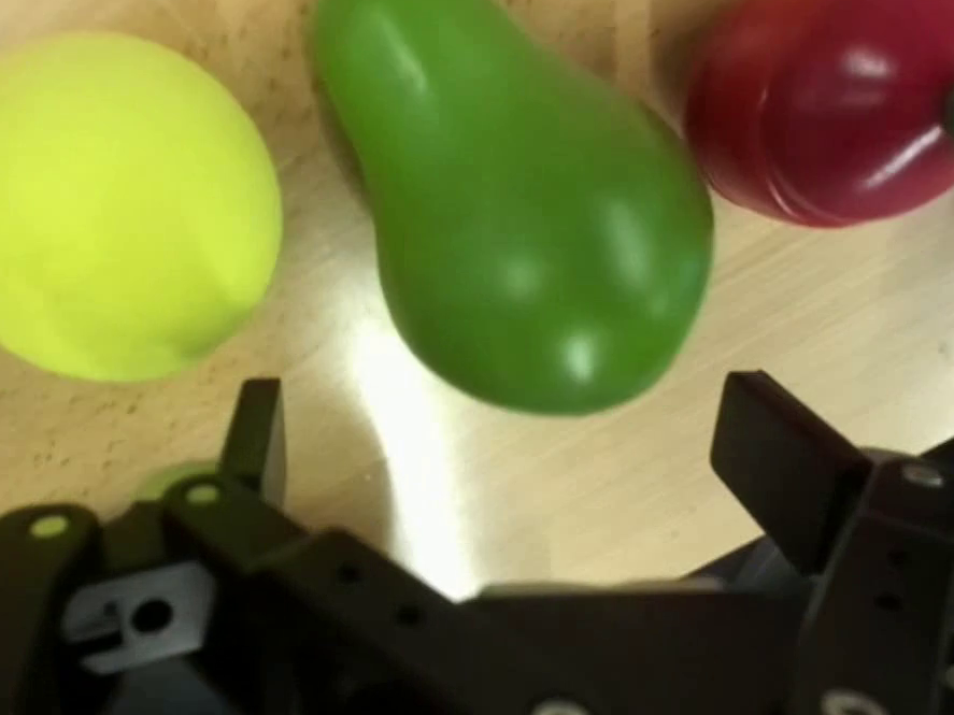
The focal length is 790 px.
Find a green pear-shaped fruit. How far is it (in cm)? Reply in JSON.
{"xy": [538, 192], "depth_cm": 13.2}
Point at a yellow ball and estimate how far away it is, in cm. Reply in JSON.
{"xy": [102, 203], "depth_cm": 11.7}
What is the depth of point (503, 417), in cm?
22.7
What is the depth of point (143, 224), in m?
0.12
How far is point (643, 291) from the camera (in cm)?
13.5
